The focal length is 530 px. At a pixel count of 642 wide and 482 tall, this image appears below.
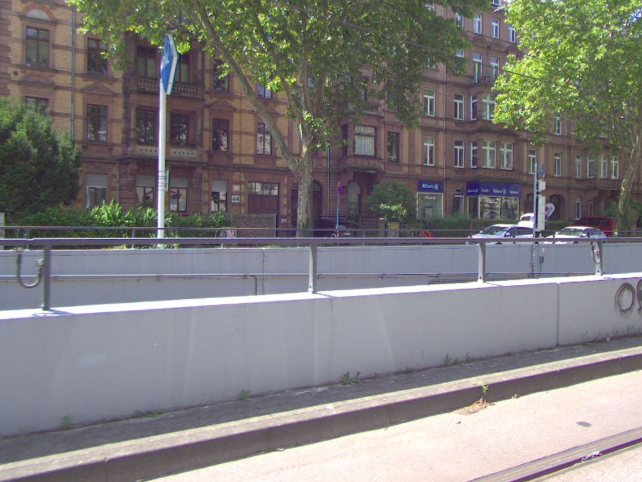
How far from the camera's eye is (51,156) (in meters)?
23.0

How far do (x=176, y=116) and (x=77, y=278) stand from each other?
2223 cm

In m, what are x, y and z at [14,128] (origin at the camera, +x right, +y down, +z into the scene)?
(-12.89, -4.56, 22.00)

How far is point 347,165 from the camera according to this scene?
3557 cm

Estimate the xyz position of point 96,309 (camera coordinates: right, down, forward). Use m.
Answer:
(-4.61, 1.35, 10.89)

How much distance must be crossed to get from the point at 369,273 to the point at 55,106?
21.9m

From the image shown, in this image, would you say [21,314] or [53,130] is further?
[53,130]

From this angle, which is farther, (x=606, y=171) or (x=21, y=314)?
(x=606, y=171)

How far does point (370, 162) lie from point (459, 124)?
10.6 m

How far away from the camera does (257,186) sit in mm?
38062

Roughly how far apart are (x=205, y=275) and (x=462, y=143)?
3515 cm

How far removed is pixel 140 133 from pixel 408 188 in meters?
16.9

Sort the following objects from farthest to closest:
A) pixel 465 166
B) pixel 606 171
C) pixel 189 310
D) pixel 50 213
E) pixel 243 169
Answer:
pixel 606 171
pixel 465 166
pixel 243 169
pixel 50 213
pixel 189 310

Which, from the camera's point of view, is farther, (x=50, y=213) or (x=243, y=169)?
(x=243, y=169)

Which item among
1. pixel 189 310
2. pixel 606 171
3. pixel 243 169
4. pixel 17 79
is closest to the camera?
pixel 189 310

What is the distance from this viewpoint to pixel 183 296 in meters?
11.8

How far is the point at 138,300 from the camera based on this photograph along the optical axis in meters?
11.3

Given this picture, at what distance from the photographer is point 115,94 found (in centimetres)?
2939

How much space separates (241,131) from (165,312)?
23228 millimetres

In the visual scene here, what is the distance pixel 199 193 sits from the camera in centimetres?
3183

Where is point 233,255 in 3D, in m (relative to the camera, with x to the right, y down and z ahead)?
(-2.04, 0.32, 12.38)

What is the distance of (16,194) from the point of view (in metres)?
22.2

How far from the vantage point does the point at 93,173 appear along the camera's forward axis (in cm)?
2921
